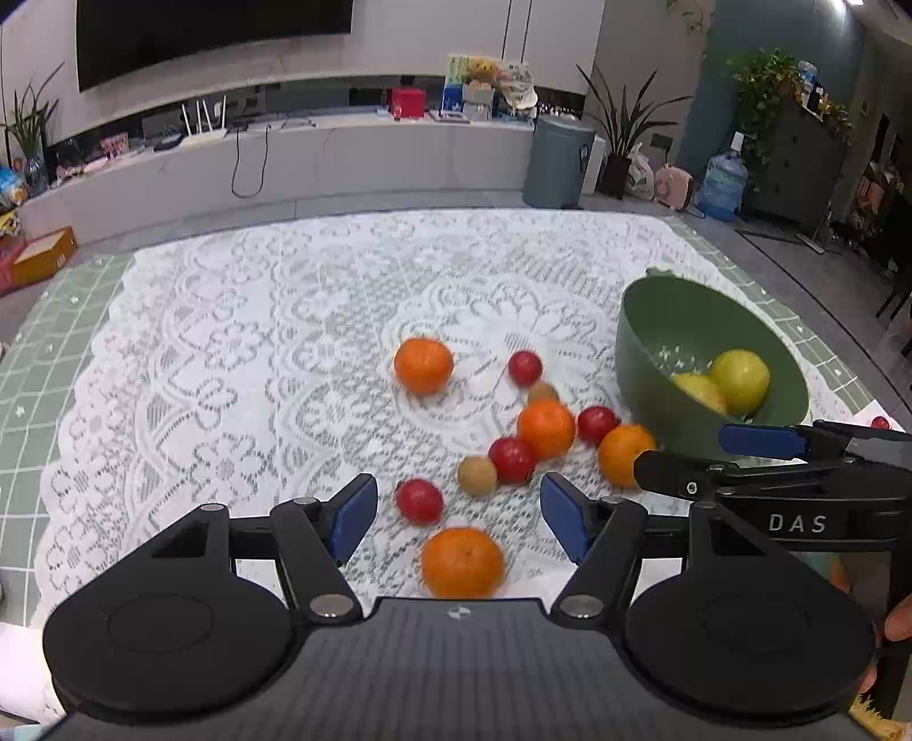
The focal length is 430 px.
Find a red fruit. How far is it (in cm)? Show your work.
Position in the image: (419, 500)
Edge pixels: (411, 478), (427, 526)
Size in pixels = sqrt((427 - 411)^2 + (526 - 478)^2) = 51 px
Physical size: about 3.2 cm
Depth = focal length * physical size / size in pixels = 430 * 3.2 / 51 = 27.0 cm
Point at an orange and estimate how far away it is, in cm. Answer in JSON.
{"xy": [463, 562], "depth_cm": 21.4}
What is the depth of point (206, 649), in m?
0.044
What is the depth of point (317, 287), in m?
0.439
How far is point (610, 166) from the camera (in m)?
1.879
